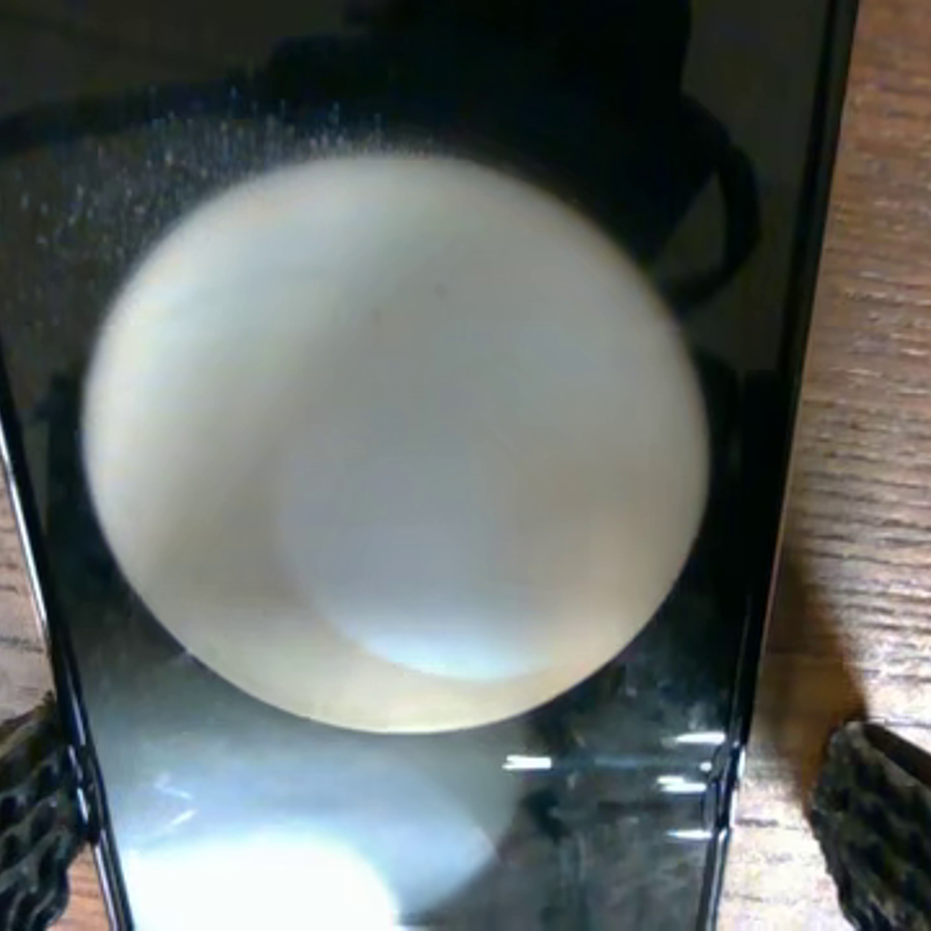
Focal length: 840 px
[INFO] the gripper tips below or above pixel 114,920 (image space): above
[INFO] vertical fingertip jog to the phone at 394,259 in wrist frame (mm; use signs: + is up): 56
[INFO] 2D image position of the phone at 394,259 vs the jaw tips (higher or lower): higher
